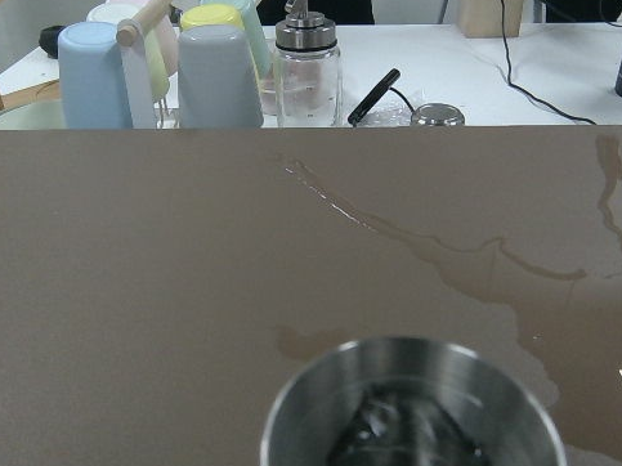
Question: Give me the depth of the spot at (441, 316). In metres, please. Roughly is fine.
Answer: 0.29 metres

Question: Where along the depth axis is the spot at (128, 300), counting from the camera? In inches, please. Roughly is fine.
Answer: 12 inches

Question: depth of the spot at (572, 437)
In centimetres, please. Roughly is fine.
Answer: 23 centimetres

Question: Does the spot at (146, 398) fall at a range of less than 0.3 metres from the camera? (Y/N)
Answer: Y

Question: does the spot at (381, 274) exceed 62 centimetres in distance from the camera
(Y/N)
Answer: N

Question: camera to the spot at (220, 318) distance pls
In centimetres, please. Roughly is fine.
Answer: 29 centimetres

